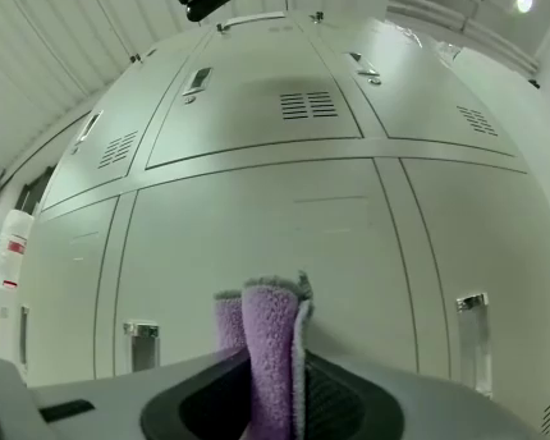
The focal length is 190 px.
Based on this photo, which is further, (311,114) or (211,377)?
(311,114)

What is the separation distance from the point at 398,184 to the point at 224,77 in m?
0.33

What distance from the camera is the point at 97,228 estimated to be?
7.32 inches

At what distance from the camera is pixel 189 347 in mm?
121

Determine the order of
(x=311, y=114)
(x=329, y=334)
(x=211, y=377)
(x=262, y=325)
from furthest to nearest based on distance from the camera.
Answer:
(x=311, y=114), (x=329, y=334), (x=262, y=325), (x=211, y=377)

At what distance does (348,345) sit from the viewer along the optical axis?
0.367 ft

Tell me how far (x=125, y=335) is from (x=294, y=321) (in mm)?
158

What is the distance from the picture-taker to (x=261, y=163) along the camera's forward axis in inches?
7.63

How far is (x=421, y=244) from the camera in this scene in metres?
0.14

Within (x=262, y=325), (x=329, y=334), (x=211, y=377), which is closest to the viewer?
(x=211, y=377)

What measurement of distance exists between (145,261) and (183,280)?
0.161 feet

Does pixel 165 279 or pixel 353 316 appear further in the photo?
pixel 165 279

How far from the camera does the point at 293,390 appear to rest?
0.07m

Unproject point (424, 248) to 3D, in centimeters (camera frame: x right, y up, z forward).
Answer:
(12.5, -2.0, 13.8)

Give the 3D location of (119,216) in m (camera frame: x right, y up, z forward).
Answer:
(-0.177, 0.009, 0.188)

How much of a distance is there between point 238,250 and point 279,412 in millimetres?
116

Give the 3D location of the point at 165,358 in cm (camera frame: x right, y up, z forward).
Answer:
(-8.9, -10.8, 11.7)

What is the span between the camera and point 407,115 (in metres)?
0.22

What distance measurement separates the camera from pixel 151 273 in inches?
6.00

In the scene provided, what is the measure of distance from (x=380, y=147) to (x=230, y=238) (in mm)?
179

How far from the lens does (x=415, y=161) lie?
0.589 ft

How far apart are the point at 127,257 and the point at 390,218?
250 millimetres

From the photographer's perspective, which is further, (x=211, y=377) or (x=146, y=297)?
(x=146, y=297)
